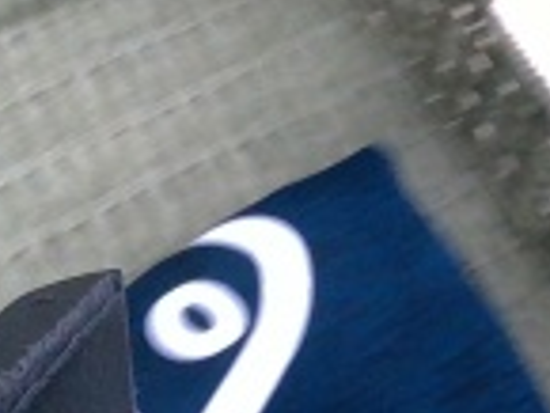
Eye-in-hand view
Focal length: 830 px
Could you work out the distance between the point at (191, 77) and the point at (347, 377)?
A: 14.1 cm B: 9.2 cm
A
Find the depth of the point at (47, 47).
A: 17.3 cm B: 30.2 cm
B
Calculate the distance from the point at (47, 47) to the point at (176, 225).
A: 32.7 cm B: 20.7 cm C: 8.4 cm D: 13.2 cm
C
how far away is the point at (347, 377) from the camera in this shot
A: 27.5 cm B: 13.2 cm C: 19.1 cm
C
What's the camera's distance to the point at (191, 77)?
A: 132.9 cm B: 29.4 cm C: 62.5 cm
B
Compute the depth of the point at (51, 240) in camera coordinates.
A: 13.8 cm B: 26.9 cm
B
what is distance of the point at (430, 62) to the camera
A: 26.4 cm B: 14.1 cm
A
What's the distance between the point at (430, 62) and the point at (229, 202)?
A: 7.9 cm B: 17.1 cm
A
